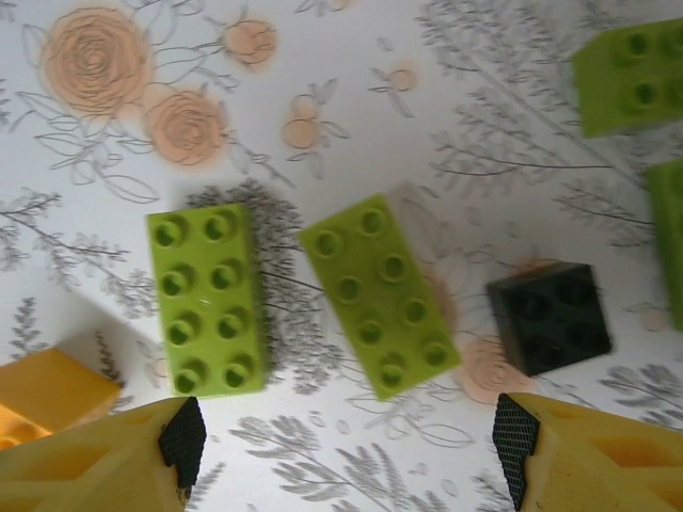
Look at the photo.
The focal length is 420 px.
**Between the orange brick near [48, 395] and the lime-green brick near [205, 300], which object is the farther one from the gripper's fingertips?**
the orange brick

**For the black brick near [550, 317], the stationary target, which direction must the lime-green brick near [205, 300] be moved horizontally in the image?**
right

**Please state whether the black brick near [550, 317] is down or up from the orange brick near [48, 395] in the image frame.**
up

